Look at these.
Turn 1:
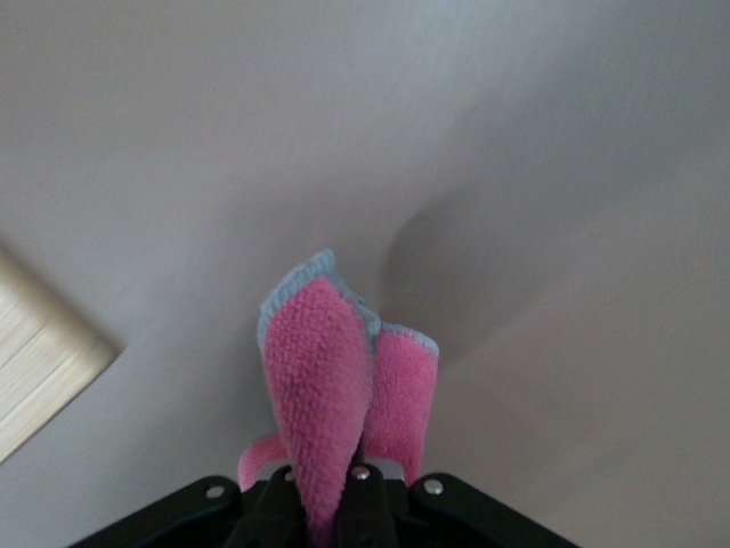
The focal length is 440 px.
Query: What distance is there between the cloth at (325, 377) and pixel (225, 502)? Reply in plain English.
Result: Straight line: 0.038 m.
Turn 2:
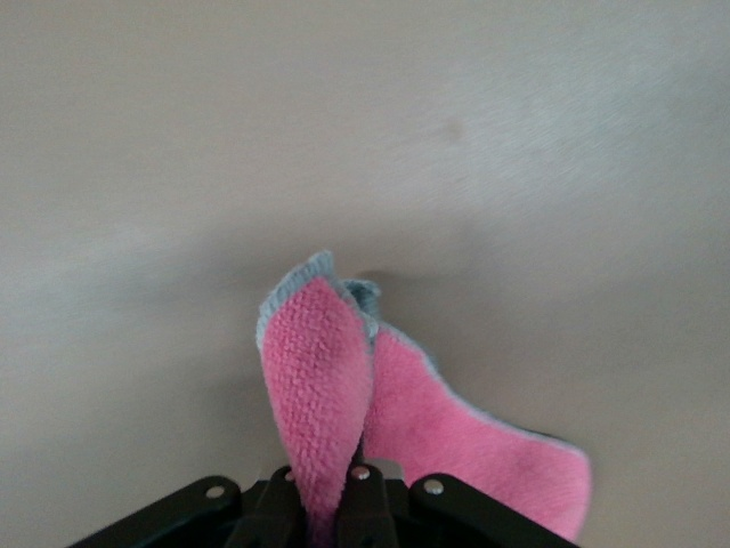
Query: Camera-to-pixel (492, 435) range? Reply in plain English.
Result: Pixel (492, 435) sits about 0.202 m away.
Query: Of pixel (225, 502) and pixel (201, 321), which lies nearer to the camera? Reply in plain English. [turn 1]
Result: Should be pixel (225, 502).
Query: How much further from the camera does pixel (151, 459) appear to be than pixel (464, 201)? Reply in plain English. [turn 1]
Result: The gap is 0.059 m.
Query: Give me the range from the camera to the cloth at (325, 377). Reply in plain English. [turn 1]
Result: 0.119 m, roughly.
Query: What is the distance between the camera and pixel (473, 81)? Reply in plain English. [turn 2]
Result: The camera is 0.189 m from pixel (473, 81).
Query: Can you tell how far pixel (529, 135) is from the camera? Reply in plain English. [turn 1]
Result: It's about 0.239 m away.
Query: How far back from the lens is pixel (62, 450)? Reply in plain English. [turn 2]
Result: 0.230 m from the camera.
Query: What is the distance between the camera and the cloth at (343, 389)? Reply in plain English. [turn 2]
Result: The camera is 0.121 m from the cloth at (343, 389).
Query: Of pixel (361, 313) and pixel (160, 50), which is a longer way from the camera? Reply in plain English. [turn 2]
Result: Pixel (160, 50), I'd say.
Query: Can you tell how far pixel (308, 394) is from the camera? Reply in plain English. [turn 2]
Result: Roughly 0.117 m from the viewpoint.
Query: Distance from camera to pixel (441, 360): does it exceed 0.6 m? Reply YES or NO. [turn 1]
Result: NO.
